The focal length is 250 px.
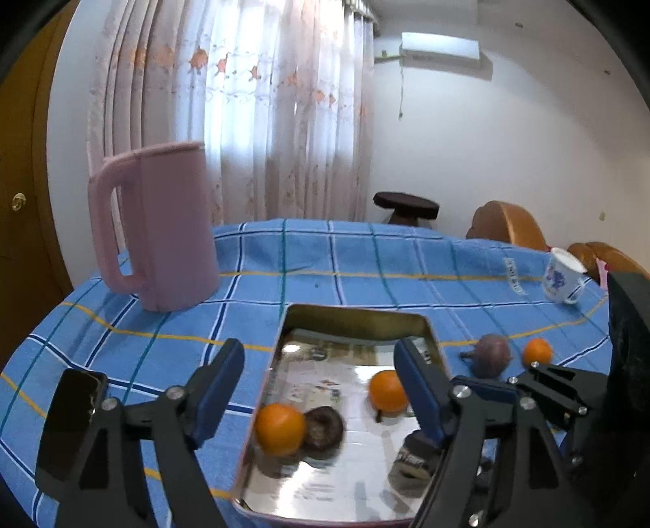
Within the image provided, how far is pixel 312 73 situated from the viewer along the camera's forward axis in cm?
117.4

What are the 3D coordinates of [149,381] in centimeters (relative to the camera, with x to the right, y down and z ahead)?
(-16.6, 10.2, 18.8)

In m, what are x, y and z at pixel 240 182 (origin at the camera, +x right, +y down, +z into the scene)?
(-0.383, -0.471, 1.122)

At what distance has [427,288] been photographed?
37.7 cm

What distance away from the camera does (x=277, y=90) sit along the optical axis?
1082 mm

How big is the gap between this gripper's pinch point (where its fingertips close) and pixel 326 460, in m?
0.105

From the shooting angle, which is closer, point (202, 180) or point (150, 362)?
point (150, 362)

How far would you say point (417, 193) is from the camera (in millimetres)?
2342

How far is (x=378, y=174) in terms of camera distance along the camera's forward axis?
2423mm

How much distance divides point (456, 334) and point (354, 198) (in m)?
2.181

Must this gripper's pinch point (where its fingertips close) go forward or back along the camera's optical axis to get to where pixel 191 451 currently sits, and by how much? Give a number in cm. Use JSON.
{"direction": "back", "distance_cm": 8.0}

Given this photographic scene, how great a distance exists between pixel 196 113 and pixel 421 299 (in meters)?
1.001

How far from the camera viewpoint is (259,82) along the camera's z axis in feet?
3.102

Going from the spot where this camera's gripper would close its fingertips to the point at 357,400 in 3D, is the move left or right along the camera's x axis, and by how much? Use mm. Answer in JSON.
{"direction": "right", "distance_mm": 36}

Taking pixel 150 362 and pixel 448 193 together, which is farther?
pixel 448 193

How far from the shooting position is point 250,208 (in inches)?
48.32

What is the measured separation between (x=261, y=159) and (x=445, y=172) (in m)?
1.898

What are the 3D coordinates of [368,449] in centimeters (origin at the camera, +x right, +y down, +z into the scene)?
(4.0, 13.5, 16.0)

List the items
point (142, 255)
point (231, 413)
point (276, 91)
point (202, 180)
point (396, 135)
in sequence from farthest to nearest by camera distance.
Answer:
point (396, 135), point (276, 91), point (202, 180), point (142, 255), point (231, 413)

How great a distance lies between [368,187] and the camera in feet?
8.244

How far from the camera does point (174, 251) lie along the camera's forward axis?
270 mm

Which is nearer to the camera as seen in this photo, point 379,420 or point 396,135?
point 379,420

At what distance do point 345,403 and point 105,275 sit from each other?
11.17 inches

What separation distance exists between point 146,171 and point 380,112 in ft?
8.609

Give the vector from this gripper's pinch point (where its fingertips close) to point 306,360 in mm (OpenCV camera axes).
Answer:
(-12, 49, 111)

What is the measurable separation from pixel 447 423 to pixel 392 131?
2.718 m

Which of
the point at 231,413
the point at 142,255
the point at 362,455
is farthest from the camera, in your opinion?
the point at 142,255
